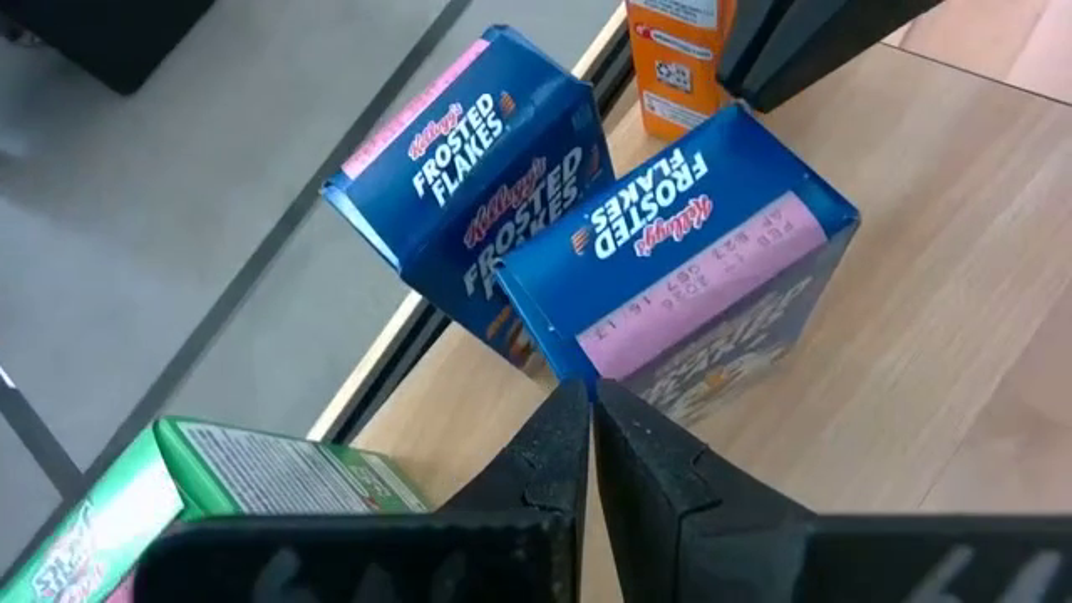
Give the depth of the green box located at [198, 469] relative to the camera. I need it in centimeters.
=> 13
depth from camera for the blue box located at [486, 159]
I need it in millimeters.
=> 139
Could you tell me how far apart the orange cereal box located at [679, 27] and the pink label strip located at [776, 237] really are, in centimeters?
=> 12
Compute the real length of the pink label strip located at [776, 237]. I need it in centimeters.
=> 5
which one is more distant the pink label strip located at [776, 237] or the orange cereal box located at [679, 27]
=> orange cereal box
